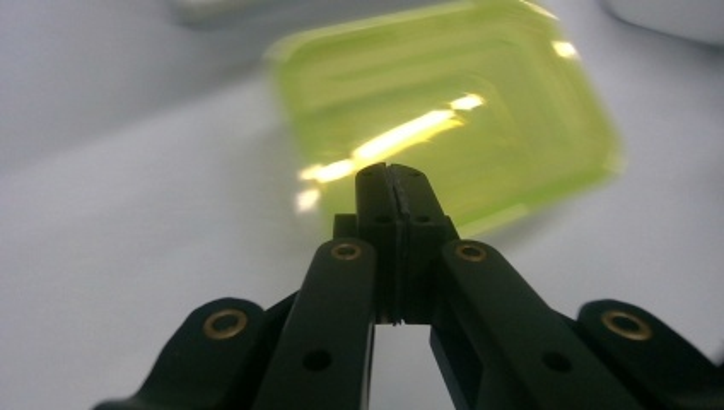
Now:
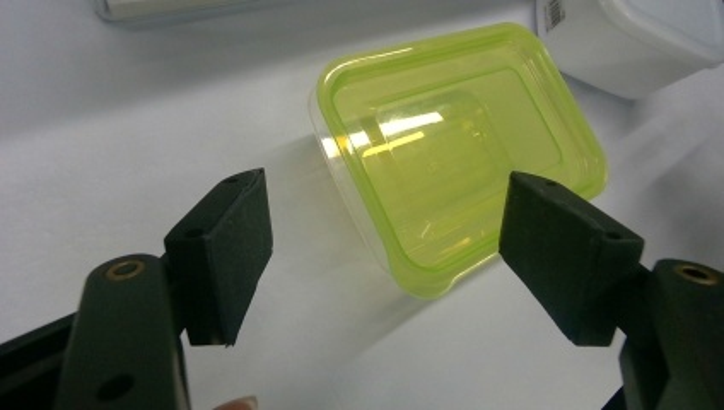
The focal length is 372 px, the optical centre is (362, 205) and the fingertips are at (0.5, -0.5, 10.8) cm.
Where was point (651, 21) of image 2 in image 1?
out of view
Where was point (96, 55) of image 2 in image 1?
[178, 54]
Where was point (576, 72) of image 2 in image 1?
[646, 20]
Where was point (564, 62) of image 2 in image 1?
[630, 12]
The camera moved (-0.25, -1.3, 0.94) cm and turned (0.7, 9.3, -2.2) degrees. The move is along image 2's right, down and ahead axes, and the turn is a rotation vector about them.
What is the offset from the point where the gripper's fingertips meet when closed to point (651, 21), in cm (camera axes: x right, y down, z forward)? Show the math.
Match in image 1: out of view, so can't triangulate
Estimated depth ≈ 23.7 cm
Right of the camera ≈ 18.6 cm
Down from the camera ≈ -11.9 cm
Offset = (right, down, depth) - fingertips = (18.6, -11.9, 23.7) - (0.5, -0.5, 10.8) = (18.1, -11.4, 12.9) cm
Is that point where the fingertips would close? no
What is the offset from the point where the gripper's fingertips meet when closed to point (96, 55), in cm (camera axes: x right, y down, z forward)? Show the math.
Match in image 1: (178, 54)
Lens distortion: small
Without the rotation = (178, 54) rotated by (-0.7, -9.3, 2.2) degrees = (104, 36)
Disparity in y = 36 - 55 = -19 px
Pixels from centre = 36 - 205 = -169 px
Depth = (focal length × move down - pixels from centre × move ahead) / disparity = (372 × (-1.3) - (-169) × 0.94) / (-19) = (-483.6 - (-158.86)) / (-19) = -324.74 / (-19) = 17.1 cm
Right of the camera ≈ -12.4 cm
Down from the camera ≈ -7.0 cm
Offset = (right, down, depth) - fingertips = (-12.4, -7.0, 17.1) - (0.5, -0.5, 10.8) = (-12.9, -6.5, 6.3) cm
Is that point where the fingertips would close? no
